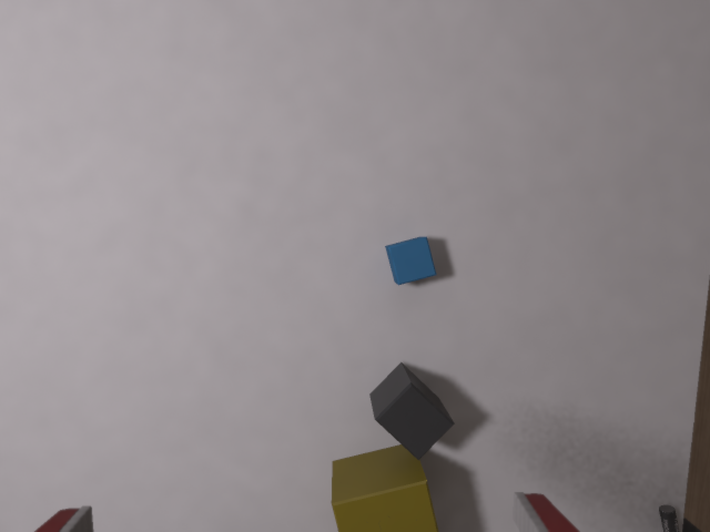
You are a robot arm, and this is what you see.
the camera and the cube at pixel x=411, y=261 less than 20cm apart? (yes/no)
no

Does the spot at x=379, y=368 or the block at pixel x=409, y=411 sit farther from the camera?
The spot at x=379, y=368 is further away.

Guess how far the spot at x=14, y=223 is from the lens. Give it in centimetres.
Around 34.9cm.

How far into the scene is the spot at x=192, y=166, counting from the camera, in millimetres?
Somewhere near 351mm.

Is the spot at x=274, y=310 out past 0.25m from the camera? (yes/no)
yes

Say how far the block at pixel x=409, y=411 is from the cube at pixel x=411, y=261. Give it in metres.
Close to 0.096m.

